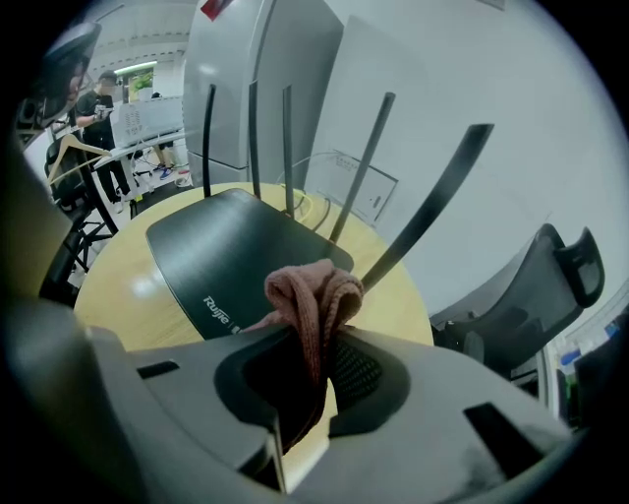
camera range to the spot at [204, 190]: 8 inches
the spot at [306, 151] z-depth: 31 inches
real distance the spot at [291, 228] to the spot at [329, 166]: 20 inches
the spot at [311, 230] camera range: 8 inches
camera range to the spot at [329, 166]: 23 inches
